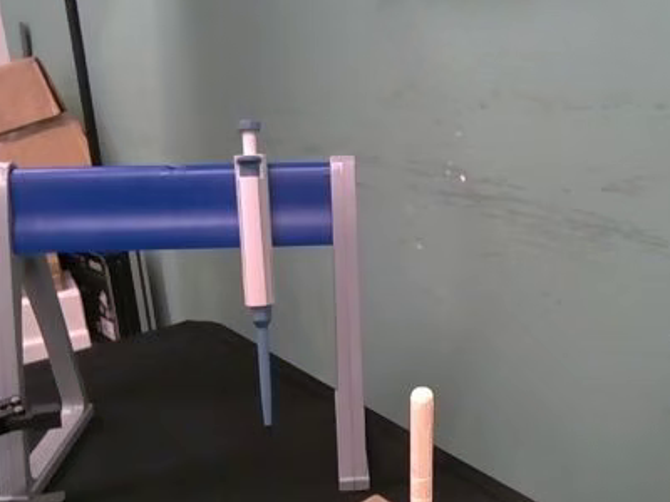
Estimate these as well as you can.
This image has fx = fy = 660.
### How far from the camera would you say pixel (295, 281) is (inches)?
50.4 inches

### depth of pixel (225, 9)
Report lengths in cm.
127.2 centimetres

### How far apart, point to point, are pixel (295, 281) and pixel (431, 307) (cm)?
36.8 centimetres

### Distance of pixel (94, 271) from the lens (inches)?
70.1 inches

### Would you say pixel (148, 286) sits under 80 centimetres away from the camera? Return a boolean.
false

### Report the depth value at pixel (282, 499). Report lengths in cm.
54.9 centimetres

